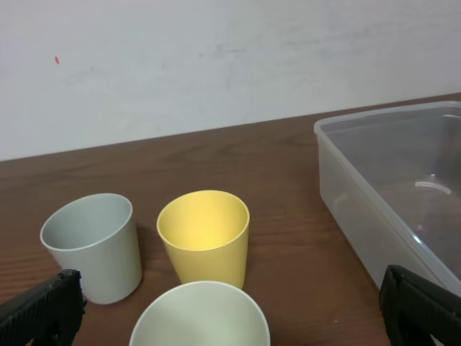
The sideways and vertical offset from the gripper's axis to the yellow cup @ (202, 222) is 0.022 m left and 0.102 m down.
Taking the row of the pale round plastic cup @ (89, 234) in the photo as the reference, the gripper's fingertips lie below it.
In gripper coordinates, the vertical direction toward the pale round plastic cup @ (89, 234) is down.
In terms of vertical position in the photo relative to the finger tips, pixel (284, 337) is further down.
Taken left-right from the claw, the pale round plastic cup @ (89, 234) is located 0.133 m left.
